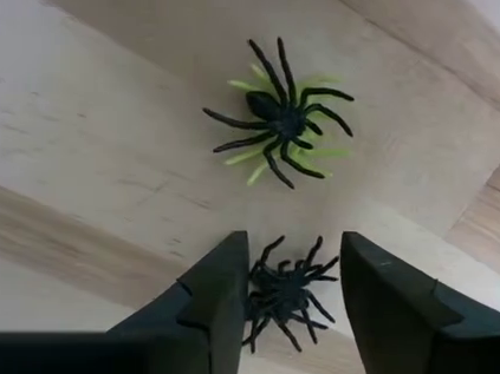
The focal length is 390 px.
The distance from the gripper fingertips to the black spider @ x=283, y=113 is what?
about 4.0 cm

